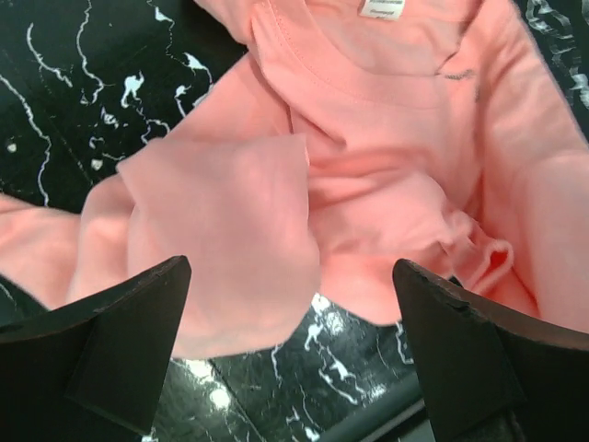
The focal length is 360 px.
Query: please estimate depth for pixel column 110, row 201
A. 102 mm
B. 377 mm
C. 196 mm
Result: C
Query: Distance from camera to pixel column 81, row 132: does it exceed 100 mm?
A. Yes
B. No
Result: A
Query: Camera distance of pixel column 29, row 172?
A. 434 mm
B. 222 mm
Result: B
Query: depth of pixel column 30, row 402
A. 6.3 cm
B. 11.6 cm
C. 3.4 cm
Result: A
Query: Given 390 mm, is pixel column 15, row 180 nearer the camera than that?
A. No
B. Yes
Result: B
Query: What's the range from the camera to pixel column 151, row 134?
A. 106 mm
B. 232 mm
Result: B
